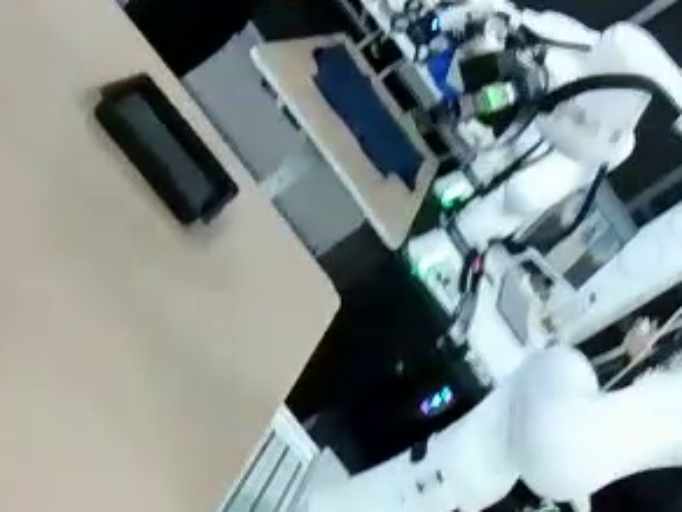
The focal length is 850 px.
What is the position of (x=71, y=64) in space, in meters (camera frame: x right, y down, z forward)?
(-0.304, -0.221, 0.913)

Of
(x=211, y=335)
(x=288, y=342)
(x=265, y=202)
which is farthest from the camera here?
(x=265, y=202)

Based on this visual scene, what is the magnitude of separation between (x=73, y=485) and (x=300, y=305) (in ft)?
1.716

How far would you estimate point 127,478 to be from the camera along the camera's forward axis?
2.001 ft

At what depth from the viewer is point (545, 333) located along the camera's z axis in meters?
2.743

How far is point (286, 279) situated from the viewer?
107.0cm

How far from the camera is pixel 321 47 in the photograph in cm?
253.9

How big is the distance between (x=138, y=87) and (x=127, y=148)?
0.361 ft

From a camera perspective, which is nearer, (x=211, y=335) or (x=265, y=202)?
(x=211, y=335)

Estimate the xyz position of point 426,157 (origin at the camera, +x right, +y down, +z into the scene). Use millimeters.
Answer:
(290, -332, 2838)

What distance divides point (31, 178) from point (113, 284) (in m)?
0.122

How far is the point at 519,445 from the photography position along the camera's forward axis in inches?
36.82

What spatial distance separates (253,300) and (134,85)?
287 mm

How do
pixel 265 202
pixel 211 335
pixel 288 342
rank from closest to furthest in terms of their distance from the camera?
pixel 211 335, pixel 288 342, pixel 265 202

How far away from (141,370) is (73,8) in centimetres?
53.7

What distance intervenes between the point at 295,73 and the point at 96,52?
1195 mm

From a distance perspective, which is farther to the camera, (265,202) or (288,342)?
(265,202)

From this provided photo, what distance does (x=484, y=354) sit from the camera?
7.228 feet

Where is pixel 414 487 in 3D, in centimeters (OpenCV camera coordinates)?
(9.3, 28.2, 100.7)

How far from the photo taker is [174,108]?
100.5 cm

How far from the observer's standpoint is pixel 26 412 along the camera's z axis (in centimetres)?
56.0

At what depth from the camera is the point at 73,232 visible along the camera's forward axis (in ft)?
2.410
